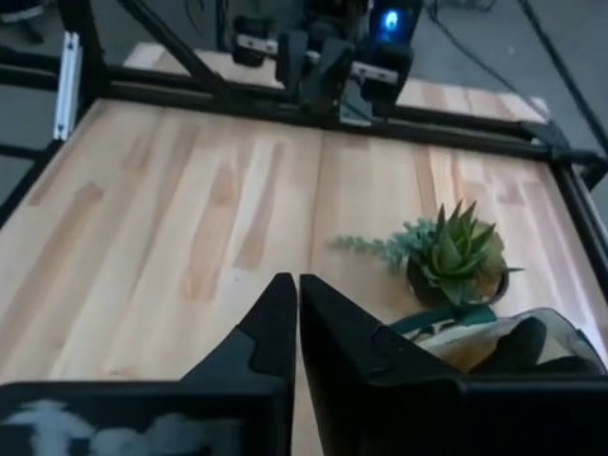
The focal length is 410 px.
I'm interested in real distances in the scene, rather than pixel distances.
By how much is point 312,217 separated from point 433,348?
0.274m

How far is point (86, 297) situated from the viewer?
0.427 m

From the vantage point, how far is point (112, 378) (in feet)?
1.242

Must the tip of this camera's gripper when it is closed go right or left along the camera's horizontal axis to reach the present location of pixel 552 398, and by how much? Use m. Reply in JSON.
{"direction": "right", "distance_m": 0.021}

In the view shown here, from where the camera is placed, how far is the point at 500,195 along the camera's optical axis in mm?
610

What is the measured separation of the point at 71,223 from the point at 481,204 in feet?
1.781

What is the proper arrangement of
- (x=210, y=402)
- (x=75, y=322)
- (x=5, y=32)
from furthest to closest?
(x=5, y=32)
(x=75, y=322)
(x=210, y=402)

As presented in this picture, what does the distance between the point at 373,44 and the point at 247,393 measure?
0.429 metres

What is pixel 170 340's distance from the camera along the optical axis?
41.2 centimetres

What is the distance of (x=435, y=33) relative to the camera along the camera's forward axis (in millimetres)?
2894

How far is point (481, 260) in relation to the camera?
39.8cm

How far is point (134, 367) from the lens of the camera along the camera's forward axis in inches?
15.29

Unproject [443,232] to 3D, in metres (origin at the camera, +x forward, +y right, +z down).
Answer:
(0.405, 0.132, 0.004)

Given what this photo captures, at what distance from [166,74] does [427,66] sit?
7.439 feet

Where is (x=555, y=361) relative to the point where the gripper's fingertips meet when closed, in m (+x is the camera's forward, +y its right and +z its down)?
(0.173, 0.162, 0.069)

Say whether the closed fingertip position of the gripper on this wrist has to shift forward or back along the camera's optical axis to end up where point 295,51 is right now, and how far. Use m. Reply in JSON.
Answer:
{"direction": "forward", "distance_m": 0.295}

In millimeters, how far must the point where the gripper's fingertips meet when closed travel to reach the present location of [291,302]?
23

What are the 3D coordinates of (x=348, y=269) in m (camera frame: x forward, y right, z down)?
(0.496, 0.052, 0.048)

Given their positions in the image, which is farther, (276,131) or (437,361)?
(276,131)

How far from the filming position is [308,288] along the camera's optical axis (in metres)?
0.096

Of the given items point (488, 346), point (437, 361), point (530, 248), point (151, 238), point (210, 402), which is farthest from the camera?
point (530, 248)

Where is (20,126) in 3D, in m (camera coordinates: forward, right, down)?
(1.753, -1.285, -0.464)

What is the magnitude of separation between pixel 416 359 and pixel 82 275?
18.18 inches

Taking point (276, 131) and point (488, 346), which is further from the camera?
point (276, 131)

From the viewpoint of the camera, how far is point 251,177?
0.572 m

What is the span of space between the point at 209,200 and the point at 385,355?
492 millimetres

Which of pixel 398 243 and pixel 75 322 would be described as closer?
pixel 75 322
